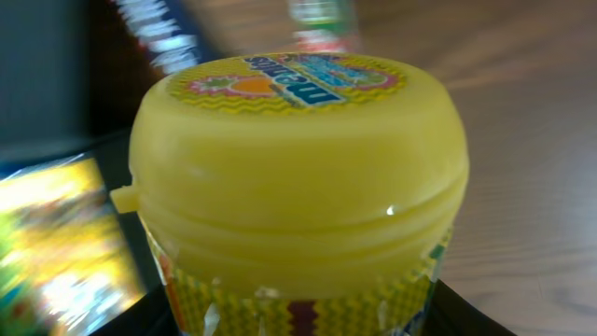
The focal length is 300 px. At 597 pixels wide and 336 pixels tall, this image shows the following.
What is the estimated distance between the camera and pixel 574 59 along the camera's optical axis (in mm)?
196

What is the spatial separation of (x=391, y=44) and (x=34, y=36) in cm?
21.2

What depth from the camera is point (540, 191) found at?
8.96 inches

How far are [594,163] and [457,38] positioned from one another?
139mm

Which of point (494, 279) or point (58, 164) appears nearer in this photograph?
point (58, 164)

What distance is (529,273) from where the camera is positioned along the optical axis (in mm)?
252

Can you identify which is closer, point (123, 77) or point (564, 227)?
point (123, 77)

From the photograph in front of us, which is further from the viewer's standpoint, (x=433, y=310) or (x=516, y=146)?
(x=516, y=146)

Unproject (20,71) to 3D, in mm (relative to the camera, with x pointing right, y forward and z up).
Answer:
(-152, 166, 53)

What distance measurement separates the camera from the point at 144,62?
199 mm

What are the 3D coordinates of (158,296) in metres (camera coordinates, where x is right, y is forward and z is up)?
(-0.030, 0.067, -0.029)

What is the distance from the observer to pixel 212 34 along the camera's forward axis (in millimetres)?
206

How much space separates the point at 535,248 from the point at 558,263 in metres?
0.03

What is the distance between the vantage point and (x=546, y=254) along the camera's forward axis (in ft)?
0.80

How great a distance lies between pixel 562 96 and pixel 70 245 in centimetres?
35.0

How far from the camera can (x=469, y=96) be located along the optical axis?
208 mm

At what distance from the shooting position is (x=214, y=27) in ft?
0.67

